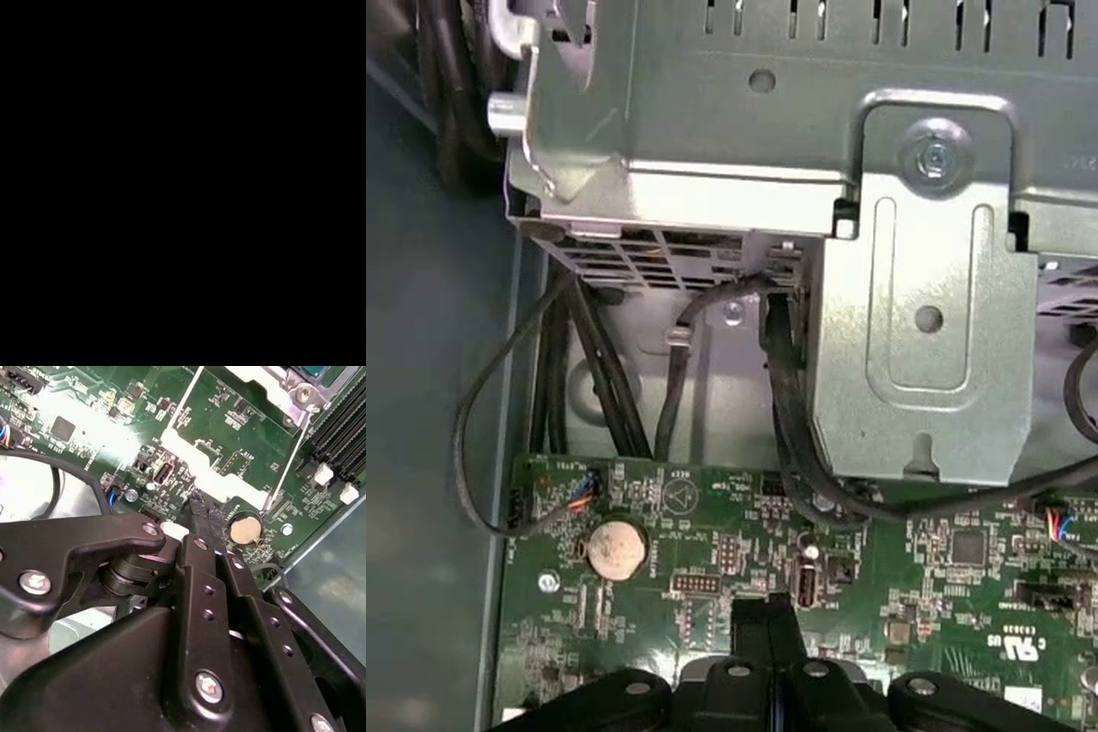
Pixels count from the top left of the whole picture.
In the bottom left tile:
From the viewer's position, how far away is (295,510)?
0.215 meters

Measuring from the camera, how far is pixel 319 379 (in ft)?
0.556

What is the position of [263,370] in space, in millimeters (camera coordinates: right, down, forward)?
(39, -86, 165)

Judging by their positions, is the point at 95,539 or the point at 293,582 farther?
the point at 293,582

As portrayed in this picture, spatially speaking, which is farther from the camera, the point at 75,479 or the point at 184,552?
the point at 75,479

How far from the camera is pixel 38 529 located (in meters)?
0.085

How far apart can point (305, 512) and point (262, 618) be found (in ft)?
0.455

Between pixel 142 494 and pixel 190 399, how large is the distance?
61mm

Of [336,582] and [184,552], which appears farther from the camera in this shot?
[336,582]

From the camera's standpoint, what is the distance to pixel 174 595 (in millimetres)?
97

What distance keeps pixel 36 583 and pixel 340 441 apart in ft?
0.587

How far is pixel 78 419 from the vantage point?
0.597ft

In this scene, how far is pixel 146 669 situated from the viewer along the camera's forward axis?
0.068 meters

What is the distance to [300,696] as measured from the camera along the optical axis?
7.2 centimetres

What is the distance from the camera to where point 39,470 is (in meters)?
0.210

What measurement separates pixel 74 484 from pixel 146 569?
12.9 centimetres

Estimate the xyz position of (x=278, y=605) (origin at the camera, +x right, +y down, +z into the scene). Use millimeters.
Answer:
(32, 19, 116)
